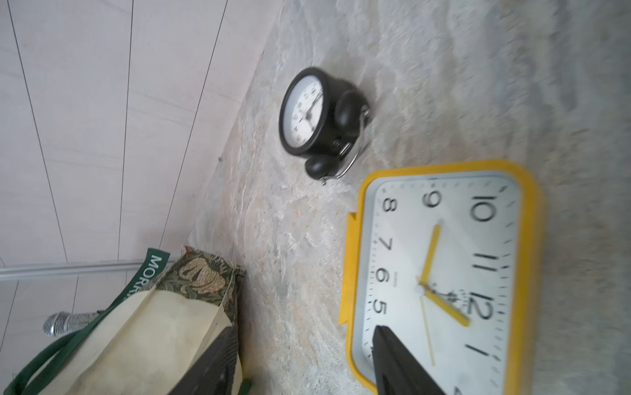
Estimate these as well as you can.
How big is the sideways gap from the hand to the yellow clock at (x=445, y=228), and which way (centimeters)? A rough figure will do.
right by 10 centimeters
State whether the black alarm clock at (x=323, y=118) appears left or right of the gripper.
right
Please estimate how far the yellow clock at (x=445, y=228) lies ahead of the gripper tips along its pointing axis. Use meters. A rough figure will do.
0.07 meters
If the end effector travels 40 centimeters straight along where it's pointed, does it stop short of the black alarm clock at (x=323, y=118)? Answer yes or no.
no
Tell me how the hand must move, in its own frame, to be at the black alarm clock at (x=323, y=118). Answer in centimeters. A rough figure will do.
right by 1 centimeter / up by 6 centimeters / forward by 16 centimeters
